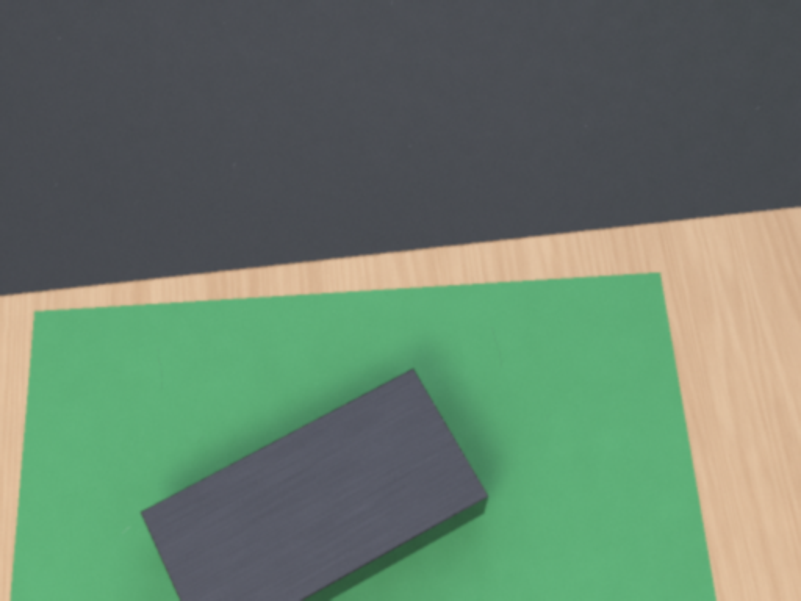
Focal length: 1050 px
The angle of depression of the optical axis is 67°.
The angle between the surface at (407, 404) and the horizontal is 0°.
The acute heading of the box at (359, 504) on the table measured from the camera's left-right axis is 29°.
